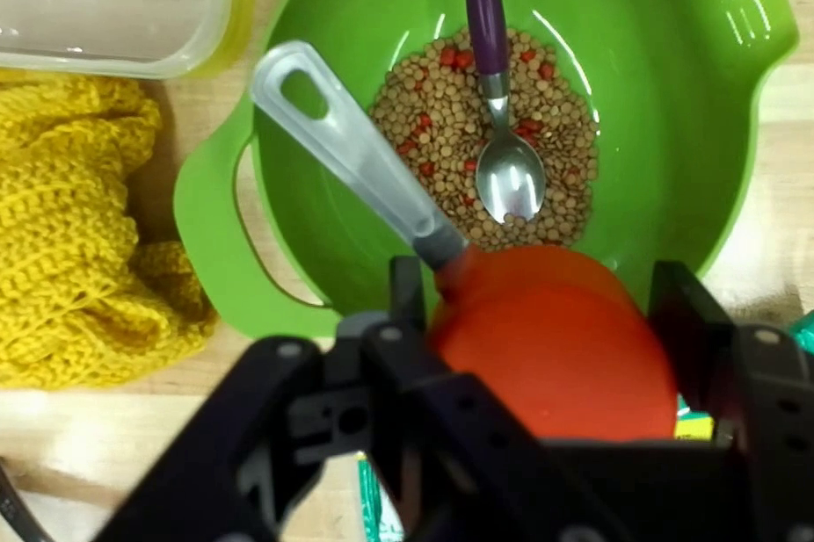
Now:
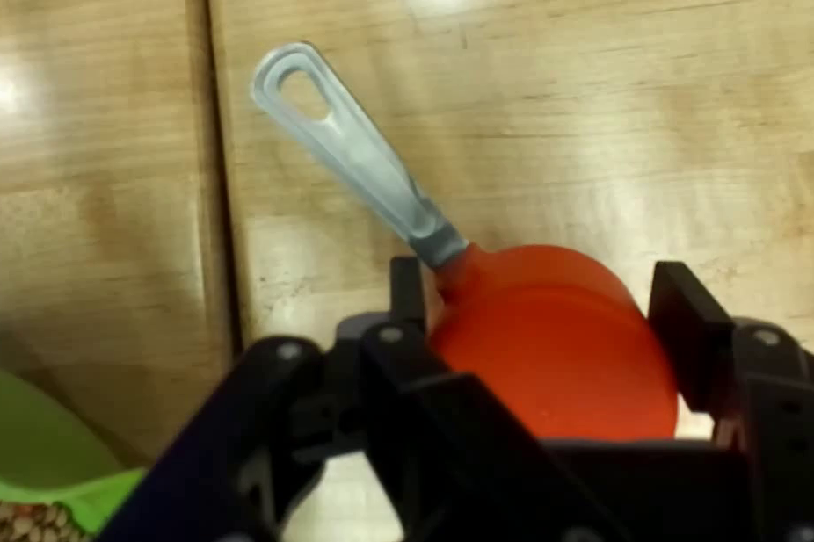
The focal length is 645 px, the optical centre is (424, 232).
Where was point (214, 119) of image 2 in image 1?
out of view
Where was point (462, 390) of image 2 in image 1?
on the gripper
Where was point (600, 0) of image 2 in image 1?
out of view
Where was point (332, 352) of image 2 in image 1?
on the gripper
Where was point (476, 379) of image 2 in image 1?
on the gripper
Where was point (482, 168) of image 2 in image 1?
out of view
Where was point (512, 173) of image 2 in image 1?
out of view
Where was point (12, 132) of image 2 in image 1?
out of view
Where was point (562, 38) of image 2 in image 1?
out of view
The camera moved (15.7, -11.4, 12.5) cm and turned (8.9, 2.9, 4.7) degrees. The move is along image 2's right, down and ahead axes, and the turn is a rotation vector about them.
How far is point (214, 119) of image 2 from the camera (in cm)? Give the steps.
Same point in image 1: out of view, so can't triangulate
Depth ≈ 21.9 cm
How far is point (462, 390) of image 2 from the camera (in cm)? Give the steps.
Same point in image 1: it moves with the camera, so can't triangulate
Depth ≈ 9.9 cm
